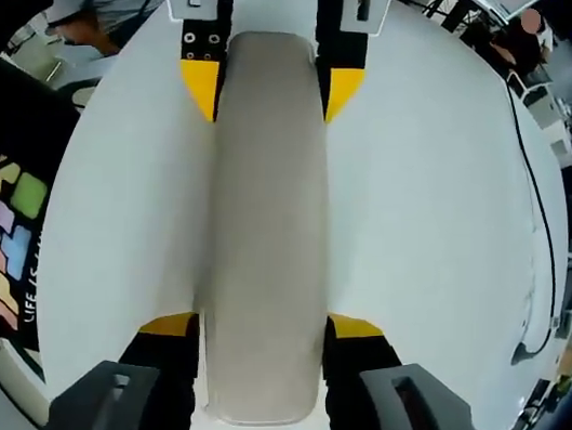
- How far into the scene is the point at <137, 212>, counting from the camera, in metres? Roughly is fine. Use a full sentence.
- The point at <137, 212> is at a depth of 0.12 metres.
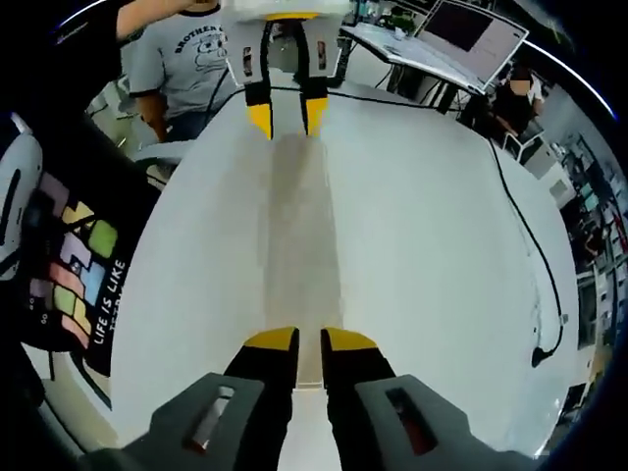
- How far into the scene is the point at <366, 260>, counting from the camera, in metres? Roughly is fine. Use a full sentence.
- The point at <366, 260> is at a depth of 0.19 metres.
